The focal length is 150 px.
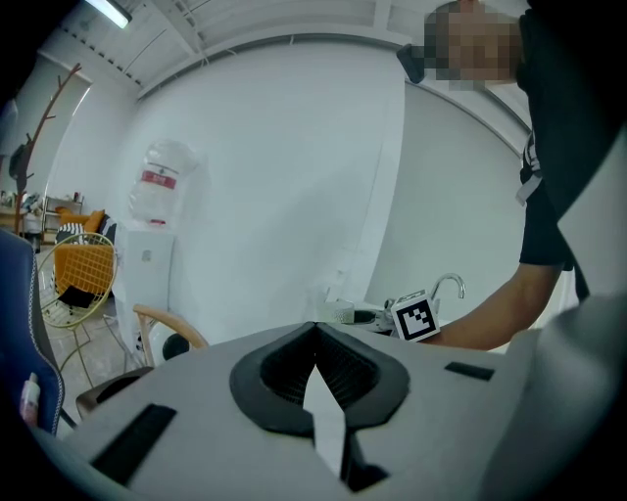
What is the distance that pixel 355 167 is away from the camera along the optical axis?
1.931ft

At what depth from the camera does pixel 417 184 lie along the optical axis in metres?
0.697

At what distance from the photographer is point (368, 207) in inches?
22.91

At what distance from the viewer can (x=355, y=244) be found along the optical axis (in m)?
0.587

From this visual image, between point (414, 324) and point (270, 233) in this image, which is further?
point (270, 233)

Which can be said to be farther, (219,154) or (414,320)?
(219,154)

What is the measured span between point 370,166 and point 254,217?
570 millimetres

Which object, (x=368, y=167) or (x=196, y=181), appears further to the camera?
(x=196, y=181)

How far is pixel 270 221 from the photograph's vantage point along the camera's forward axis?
62.4 cm

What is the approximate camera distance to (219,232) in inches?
25.52

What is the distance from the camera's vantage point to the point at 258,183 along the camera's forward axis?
2.074ft

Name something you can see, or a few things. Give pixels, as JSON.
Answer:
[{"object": "faucet", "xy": [461, 284]}]

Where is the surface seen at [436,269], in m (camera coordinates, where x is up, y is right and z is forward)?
(-0.112, 0.681, 0.683)

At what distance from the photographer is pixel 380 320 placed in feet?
0.769

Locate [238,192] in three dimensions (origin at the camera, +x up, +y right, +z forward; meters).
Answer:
(0.278, -0.365, 0.641)

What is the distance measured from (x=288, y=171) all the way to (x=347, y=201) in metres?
0.297

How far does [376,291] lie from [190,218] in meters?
1.076

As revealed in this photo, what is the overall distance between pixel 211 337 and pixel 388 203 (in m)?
1.118
